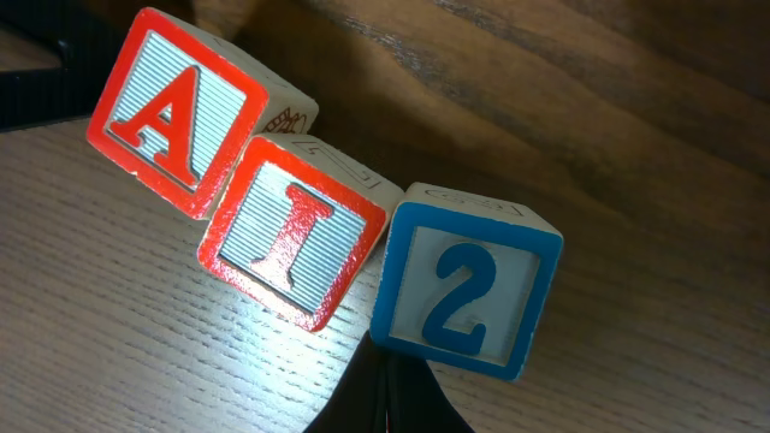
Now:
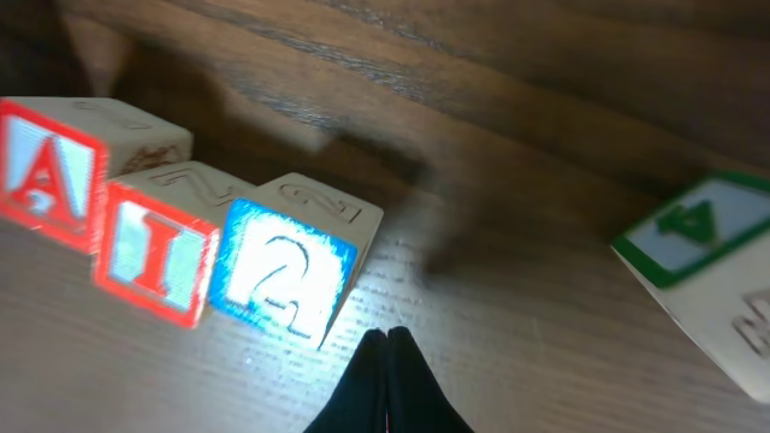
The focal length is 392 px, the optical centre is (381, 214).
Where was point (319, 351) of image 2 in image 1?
hidden
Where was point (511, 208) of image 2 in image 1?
[712, 239]
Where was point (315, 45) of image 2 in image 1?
[516, 31]
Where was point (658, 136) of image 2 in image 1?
out of view
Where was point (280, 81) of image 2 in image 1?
[464, 67]
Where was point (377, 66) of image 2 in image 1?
[584, 64]
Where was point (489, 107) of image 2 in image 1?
[707, 123]
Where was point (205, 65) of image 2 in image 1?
[373, 39]
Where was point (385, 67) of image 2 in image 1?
[594, 66]
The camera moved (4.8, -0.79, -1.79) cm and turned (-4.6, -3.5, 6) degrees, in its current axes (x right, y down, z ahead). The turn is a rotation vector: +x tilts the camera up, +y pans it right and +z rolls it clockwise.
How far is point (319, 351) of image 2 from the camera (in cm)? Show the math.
Match in image 1: hidden, so can't triangulate
Estimated depth: about 12.8 cm
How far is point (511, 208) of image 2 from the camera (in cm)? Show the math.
Match in image 1: (712, 239)
Lens distortion: small
Without the rotation = (712, 239) rotated by (4.6, 3.5, -6) degrees = (755, 170)
Parallax in x = 755 - 511 = 244 px
Pixels from centre = 755 - 381 = 374 px
Depth = (focal length * move right - pixels from centre * move ahead) / parallax = (392 * 4.8 - 374 * (-1.79)) / 244 = (1881.6 - (-669.46)) / 244 = 2551.06 / 244 = 10.5 cm
